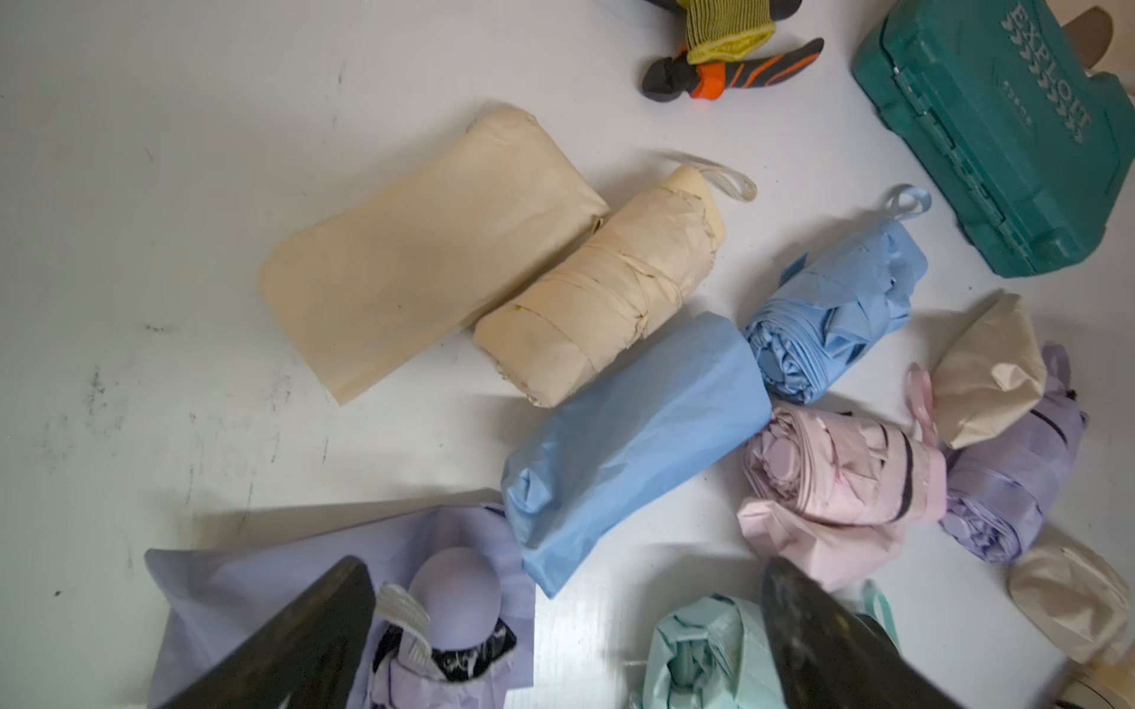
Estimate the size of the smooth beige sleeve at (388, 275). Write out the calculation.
Real span ≈ 17.2 cm
Endpoints: (290, 337), (569, 162)
Apparent span = √((569 - 290)² + (337 - 162)²) = 329 px
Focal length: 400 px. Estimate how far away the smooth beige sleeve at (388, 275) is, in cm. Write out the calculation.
Distance from the camera = focal length · real span / apparent span = 400 · 17.2 / 329 = 20.9 cm
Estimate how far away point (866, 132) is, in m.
0.337
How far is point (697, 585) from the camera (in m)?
0.251
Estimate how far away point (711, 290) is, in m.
0.275
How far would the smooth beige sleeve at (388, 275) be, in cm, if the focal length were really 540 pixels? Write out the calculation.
Distance from the camera = focal length · real span / apparent span = 540 · 17.2 / 329 = 28.2 cm
